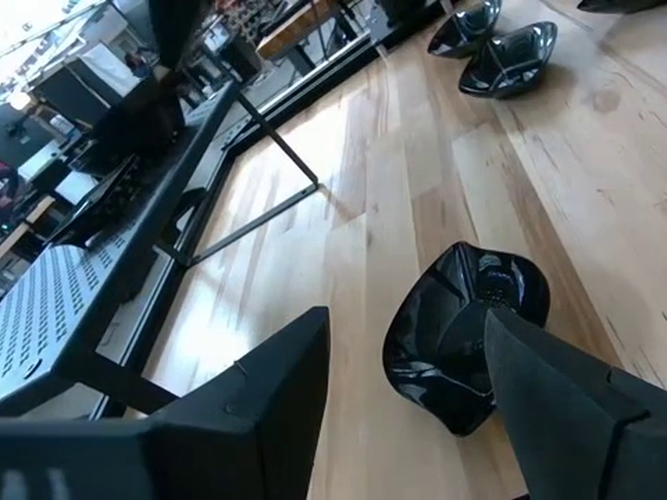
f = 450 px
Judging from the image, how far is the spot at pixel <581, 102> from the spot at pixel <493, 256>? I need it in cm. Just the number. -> 16.5
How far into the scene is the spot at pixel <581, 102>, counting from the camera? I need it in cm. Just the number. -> 31.1
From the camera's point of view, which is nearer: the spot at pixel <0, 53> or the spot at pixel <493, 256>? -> spot at pixel <493, 256>
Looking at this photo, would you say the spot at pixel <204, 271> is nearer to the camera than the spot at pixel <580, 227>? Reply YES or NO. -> NO
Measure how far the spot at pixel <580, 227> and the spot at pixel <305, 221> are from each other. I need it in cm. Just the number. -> 28.6
